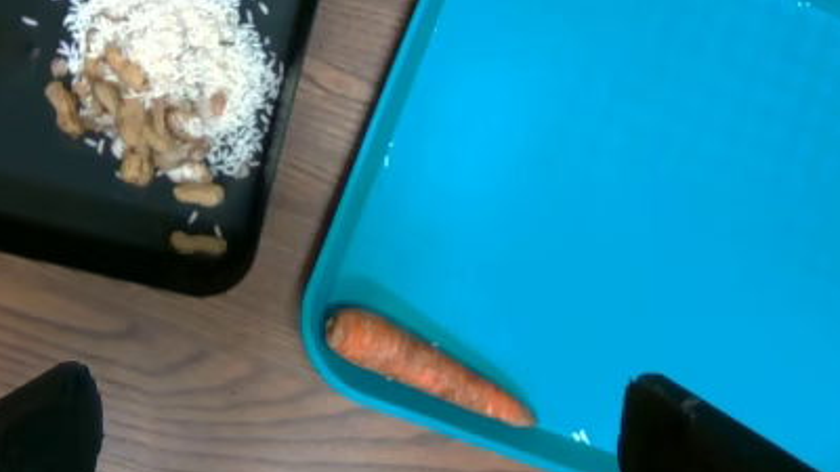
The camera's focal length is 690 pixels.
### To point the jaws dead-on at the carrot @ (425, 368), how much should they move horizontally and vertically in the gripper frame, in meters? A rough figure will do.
right: 0.03 meters, then down: 0.17 meters

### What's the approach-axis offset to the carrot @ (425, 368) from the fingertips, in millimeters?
approximately 190 millimeters

